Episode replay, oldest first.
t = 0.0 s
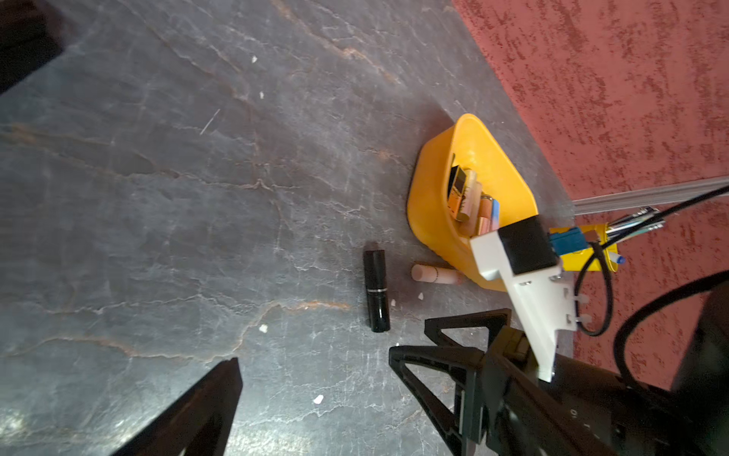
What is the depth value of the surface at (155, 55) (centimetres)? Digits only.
17.8
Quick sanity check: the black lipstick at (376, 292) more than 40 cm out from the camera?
Nope
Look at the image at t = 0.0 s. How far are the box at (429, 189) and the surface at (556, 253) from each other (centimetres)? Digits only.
13.9
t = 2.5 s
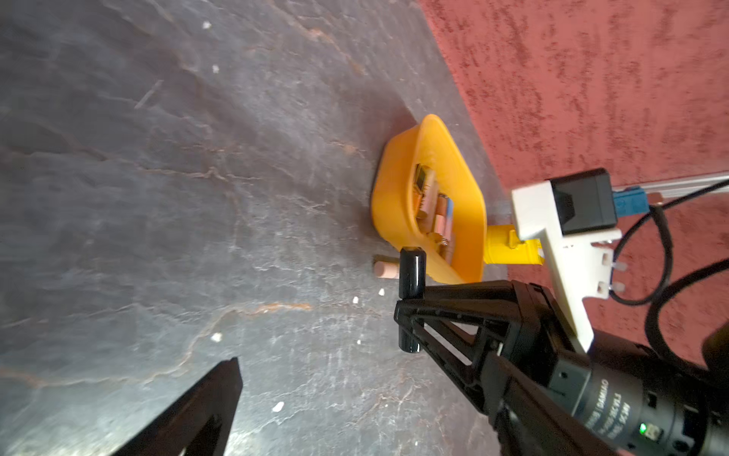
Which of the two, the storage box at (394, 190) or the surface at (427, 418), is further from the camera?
surface at (427, 418)
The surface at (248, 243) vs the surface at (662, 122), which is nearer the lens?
surface at (248, 243)
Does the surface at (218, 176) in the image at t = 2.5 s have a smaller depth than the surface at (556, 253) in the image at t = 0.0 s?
Nope
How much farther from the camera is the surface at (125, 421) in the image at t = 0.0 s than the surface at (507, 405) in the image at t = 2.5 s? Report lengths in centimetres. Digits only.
6.9
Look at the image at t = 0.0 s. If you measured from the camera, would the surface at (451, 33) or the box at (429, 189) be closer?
box at (429, 189)
